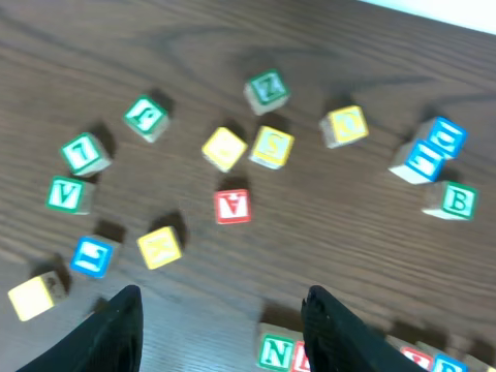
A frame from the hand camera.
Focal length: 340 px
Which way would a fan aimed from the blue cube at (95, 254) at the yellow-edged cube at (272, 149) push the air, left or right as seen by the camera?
Right.
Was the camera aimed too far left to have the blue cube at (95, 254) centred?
No.
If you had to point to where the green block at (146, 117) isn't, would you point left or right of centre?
Right.
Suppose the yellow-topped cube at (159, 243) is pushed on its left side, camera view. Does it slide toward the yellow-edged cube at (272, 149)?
Yes.
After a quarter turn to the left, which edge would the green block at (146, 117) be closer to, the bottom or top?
Bottom.
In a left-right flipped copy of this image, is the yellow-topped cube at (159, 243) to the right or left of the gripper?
Right.
